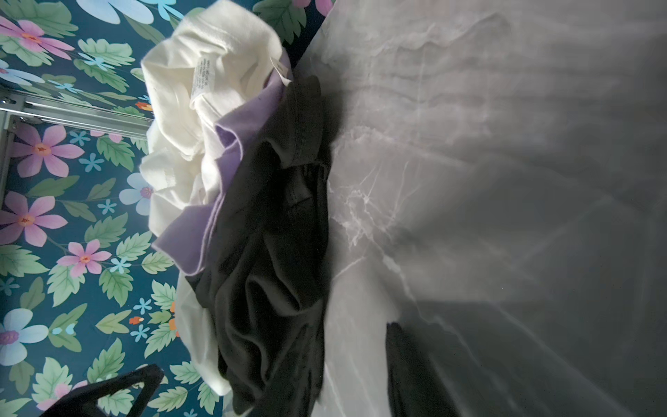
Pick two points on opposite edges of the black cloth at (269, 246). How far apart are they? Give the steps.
True span ≈ 6.7 cm
Endpoints: (209, 246), (326, 247)
Apparent span = √((326 − 209)² + (247 − 246)²) = 117 px
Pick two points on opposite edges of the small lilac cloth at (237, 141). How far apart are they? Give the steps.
True span ≈ 13.8 cm
Endpoints: (174, 261), (276, 70)
Apparent span = √((276 − 174)² + (261 − 70)²) = 217 px
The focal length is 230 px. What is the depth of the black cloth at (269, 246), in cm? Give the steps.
Depth = focal length × true span ÷ apparent span = 230 × 6.7 ÷ 117 = 13.2 cm
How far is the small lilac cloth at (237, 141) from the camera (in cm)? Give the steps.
Depth = focal length × true span ÷ apparent span = 230 × 13.8 ÷ 217 = 14.6 cm
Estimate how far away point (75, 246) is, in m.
0.454
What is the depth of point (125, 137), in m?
0.499
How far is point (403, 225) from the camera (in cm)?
9.9
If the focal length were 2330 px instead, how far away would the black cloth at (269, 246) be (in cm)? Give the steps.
Depth = focal length × true span ÷ apparent span = 2330 × 6.7 ÷ 117 = 133.4 cm
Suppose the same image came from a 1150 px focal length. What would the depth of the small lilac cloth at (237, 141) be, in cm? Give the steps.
Depth = focal length × true span ÷ apparent span = 1150 × 13.8 ÷ 217 = 73.1 cm
